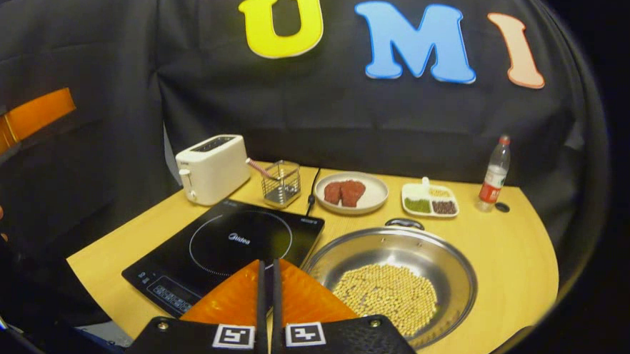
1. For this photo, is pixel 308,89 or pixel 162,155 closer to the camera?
Pixel 308,89.
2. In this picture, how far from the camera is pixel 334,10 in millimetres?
564mm.
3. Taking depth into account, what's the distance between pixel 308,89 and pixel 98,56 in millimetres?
1075mm.
